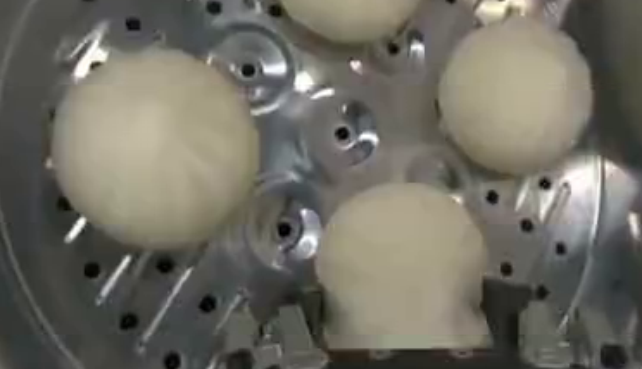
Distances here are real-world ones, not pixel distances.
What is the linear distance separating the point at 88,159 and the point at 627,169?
0.226m

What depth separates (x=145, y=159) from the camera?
7.65 inches

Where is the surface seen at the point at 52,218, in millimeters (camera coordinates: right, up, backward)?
(-101, -13, -226)

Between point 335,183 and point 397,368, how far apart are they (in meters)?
0.135

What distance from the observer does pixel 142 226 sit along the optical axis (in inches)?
7.93

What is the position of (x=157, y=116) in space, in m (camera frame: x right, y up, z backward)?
(-0.055, 0.023, -0.197)

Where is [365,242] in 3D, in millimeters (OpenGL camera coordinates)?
(15, -20, -192)

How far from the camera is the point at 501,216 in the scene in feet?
0.874

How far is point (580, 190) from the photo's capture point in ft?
0.874

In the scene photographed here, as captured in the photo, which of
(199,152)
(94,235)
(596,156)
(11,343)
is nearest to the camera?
(11,343)

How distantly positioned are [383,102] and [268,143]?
5.9 centimetres

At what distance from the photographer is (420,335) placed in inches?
6.96

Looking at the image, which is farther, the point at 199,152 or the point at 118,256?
the point at 118,256

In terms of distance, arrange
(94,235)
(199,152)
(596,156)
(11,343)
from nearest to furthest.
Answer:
(11,343), (199,152), (94,235), (596,156)

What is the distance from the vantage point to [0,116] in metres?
0.223

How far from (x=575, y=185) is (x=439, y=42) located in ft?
0.322

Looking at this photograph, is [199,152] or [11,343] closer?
[11,343]

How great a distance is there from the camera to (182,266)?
0.774 feet

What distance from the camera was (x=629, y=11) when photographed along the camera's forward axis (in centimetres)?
24.0

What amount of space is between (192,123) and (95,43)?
0.075 metres

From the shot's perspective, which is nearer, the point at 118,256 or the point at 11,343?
the point at 11,343

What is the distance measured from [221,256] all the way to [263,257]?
1.7 centimetres

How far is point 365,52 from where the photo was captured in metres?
0.267
